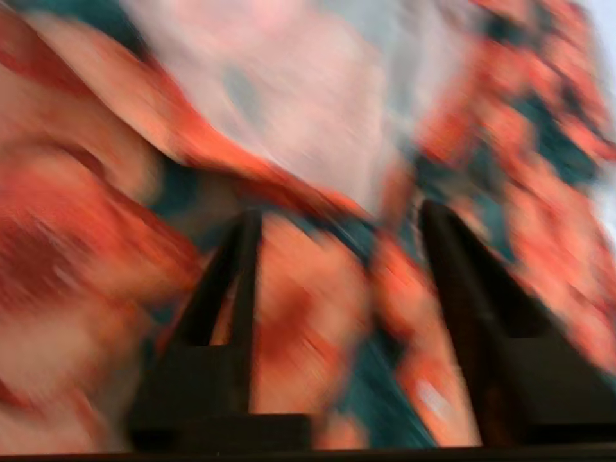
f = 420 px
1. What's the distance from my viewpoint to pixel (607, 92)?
The depth is 42.8 centimetres.
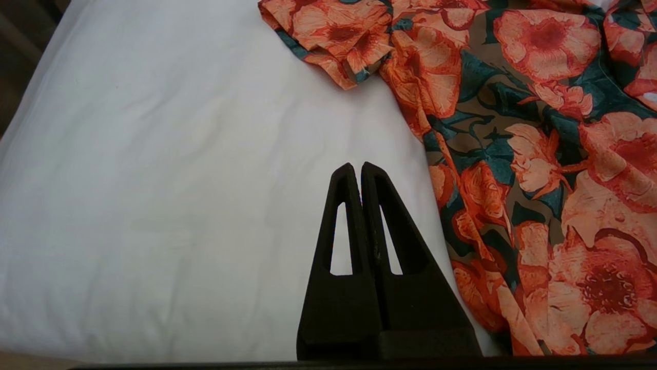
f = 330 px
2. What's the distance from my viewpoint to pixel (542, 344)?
The depth is 21.8 centimetres.
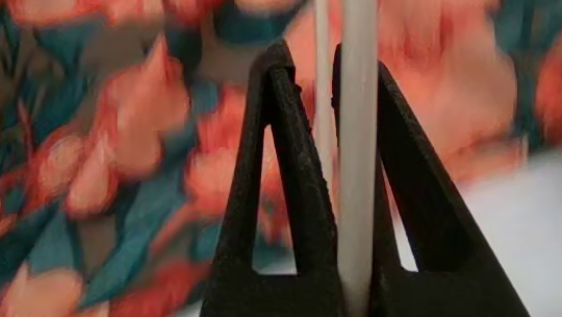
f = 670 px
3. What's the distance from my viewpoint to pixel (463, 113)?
The depth is 27.5 centimetres.
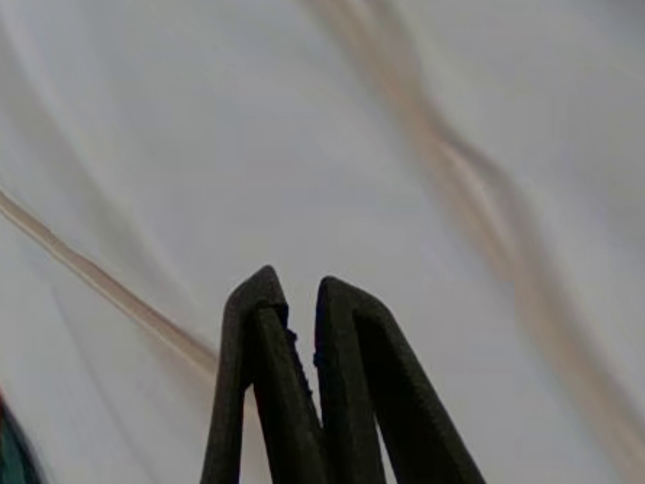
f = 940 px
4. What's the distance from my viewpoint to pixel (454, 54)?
The depth is 14.6 centimetres.
